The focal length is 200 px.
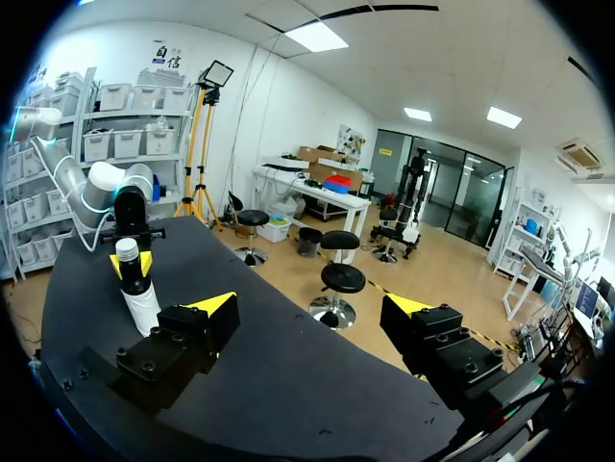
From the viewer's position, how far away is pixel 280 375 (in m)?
0.276

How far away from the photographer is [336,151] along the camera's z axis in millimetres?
4103

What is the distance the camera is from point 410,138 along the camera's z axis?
464.0 cm

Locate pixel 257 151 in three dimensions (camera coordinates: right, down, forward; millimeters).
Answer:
(-798, -1099, 2729)

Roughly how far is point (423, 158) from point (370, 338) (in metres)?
2.786

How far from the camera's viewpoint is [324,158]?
11.319 ft

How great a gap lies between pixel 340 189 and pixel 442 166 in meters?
3.982

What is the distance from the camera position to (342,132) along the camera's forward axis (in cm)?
408.5

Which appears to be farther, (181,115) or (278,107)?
(278,107)

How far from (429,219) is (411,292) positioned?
3630 mm

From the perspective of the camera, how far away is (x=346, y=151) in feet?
14.611

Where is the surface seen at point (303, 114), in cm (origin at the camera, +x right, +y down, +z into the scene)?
(-15.1, -193.6, 308.7)

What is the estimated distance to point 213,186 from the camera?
7.907ft

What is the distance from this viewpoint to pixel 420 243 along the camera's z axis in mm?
3617

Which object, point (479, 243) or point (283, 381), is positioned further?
point (479, 243)

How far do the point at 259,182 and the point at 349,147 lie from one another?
2594 millimetres

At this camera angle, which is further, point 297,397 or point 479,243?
point 479,243

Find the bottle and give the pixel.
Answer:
[139,294]
